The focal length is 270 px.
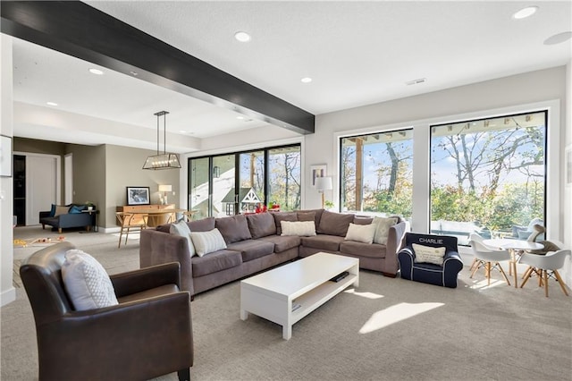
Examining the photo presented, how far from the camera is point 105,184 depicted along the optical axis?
7.72m

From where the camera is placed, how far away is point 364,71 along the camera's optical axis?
12.6ft

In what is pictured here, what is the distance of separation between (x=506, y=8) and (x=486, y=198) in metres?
2.88

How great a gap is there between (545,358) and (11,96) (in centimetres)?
551

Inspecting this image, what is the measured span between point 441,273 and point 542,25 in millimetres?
2910

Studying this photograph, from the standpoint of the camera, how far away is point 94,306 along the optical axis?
146 centimetres

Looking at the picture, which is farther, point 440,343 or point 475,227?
point 475,227

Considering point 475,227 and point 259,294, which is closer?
point 259,294

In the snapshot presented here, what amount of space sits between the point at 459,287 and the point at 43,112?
7909 millimetres

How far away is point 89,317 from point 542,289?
4.65 m

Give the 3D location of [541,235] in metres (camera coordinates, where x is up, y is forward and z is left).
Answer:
(-0.64, 3.76, -3.60)

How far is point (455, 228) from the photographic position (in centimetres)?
461

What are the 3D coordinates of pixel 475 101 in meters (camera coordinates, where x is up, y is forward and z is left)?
(1.43, 4.29, -3.04)

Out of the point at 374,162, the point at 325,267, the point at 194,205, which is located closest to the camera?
the point at 325,267

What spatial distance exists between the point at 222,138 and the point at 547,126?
712 cm

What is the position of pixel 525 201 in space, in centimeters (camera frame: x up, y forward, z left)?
(-17, 404, -364)

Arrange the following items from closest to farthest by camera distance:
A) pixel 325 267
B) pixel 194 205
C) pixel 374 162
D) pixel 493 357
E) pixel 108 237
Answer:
pixel 493 357
pixel 325 267
pixel 374 162
pixel 108 237
pixel 194 205

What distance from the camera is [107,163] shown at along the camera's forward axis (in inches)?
303

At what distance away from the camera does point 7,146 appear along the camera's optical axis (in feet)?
9.61

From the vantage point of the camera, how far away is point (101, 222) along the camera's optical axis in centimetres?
793

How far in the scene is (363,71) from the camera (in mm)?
3867

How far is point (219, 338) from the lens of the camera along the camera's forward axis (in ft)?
7.29

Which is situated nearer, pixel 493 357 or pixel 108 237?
pixel 493 357
